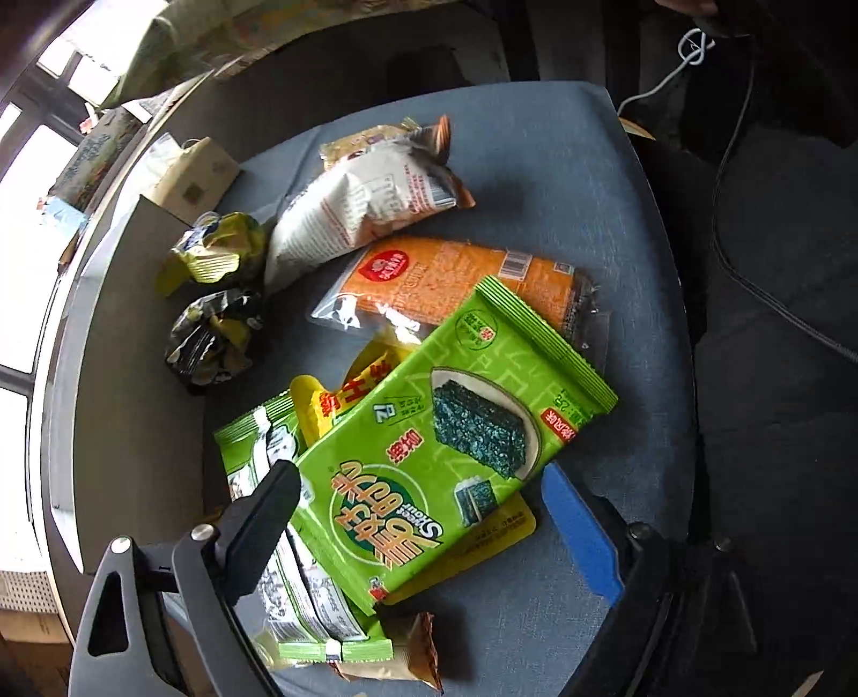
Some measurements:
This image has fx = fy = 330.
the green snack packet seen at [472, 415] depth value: 4.9 in
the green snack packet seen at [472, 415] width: 2.6 in
